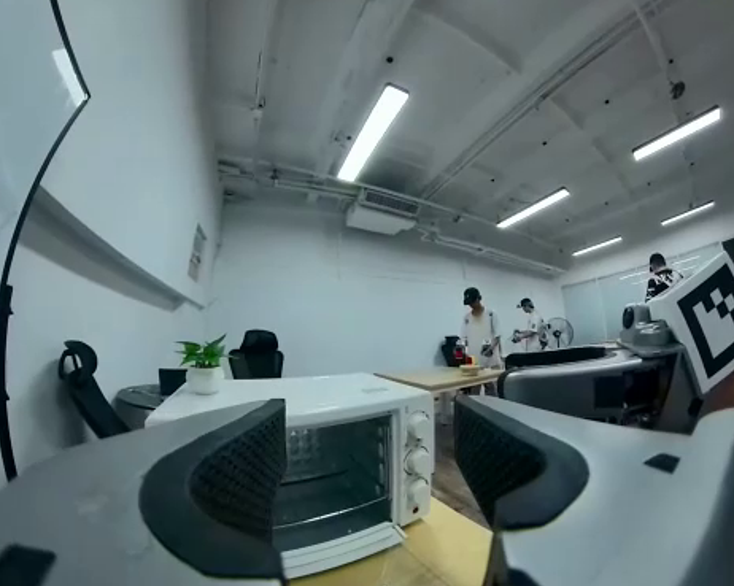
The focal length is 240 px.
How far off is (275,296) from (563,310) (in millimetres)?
7032

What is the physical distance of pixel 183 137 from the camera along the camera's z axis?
1.300 m

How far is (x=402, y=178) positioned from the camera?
3.269 metres

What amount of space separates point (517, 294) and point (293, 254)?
485.9cm

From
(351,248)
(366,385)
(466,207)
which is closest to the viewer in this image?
(366,385)

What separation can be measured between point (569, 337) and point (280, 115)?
692.8 centimetres

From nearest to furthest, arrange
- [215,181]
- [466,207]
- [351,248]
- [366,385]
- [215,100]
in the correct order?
[366,385] → [215,100] → [215,181] → [351,248] → [466,207]

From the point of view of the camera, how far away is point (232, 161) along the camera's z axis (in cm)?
231.0

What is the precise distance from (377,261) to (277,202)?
1.767 metres

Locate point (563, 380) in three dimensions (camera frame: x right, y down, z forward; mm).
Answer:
(116, 53, 114)

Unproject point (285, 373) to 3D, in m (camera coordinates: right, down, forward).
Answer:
(-1.047, 1.045, 2.915)

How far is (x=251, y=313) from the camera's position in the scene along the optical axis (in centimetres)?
289.8

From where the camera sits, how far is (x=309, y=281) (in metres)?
3.262

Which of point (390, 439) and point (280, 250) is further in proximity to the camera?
point (280, 250)

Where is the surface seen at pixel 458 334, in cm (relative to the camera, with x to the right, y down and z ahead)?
(162.8, 74.7, 409.2)

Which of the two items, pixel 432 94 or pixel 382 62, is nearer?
pixel 382 62

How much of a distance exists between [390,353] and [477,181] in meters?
3.067

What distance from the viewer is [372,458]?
39.2 cm

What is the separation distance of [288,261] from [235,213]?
1.024m

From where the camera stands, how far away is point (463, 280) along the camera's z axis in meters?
4.381

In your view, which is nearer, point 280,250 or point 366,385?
point 366,385

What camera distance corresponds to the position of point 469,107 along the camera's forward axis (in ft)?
6.624

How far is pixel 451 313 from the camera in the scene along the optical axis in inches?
162.37
